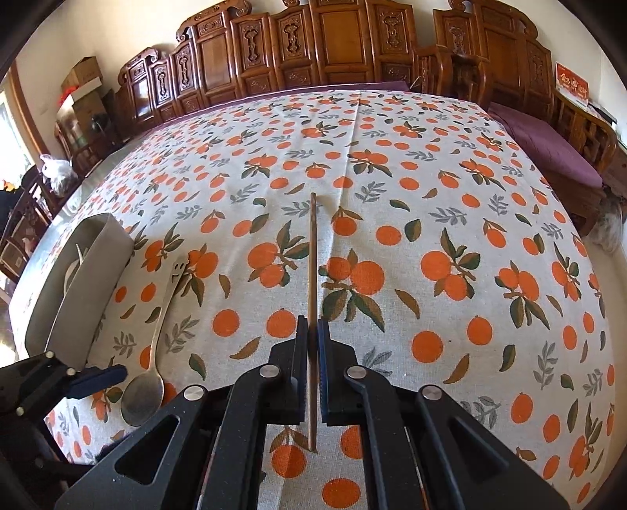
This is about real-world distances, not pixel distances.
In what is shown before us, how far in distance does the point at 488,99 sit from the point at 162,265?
80.3 cm

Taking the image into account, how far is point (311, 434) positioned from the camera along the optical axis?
0.10 meters

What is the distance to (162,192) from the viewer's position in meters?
0.31

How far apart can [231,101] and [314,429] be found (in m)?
1.44

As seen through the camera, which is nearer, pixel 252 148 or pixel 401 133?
pixel 401 133

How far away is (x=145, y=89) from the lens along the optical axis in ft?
3.44

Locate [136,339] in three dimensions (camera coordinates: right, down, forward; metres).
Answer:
(-0.155, 0.066, 0.164)

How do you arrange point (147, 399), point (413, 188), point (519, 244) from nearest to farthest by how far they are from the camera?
point (147, 399) < point (519, 244) < point (413, 188)

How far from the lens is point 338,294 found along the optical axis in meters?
0.16

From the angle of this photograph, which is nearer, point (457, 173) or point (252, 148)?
point (457, 173)

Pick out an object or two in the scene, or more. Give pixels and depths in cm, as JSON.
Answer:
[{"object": "spoon", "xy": [156, 337], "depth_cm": 16.3}]

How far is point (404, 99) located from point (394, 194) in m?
0.35

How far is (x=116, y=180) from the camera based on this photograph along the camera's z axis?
1.409ft

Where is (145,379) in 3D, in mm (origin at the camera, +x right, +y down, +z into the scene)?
(-132, 91, 141)

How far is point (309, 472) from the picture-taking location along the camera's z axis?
0.322ft

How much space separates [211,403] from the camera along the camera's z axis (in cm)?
6.7

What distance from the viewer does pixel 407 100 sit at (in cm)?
39.0

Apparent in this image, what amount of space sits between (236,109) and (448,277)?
61.6cm
